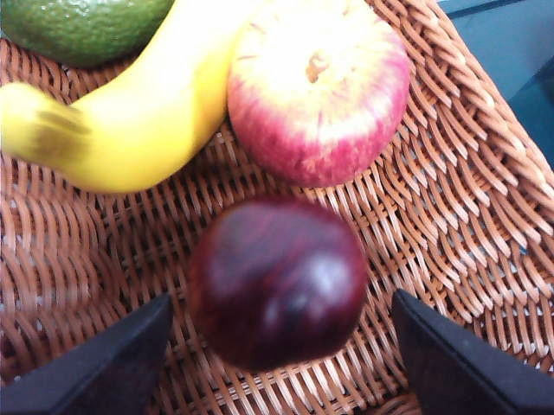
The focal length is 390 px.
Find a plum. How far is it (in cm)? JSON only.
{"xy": [278, 281], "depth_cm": 11.1}
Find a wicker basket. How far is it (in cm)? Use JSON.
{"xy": [451, 199], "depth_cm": 16.4}
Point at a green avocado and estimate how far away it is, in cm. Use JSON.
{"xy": [82, 26], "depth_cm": 16.4}
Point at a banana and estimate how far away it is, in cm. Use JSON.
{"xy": [130, 130], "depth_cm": 12.7}
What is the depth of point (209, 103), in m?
0.158
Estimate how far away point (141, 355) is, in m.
0.101
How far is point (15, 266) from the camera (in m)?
0.125
